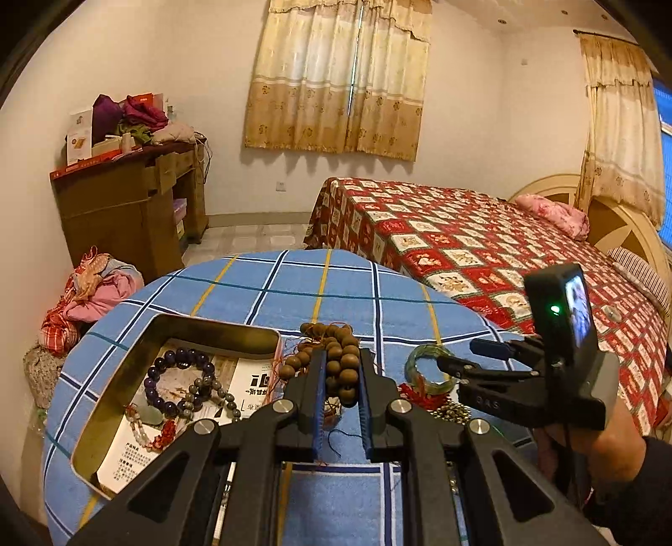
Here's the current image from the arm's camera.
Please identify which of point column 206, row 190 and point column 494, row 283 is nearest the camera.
Point column 494, row 283
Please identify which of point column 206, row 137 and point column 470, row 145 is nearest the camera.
Point column 206, row 137
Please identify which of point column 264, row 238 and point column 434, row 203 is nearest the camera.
Point column 434, row 203
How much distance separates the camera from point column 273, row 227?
About 2.13 m
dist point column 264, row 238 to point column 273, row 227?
About 0.23 m
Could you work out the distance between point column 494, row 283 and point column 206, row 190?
About 2.17 m
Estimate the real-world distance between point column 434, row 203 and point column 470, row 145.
About 1.72 m
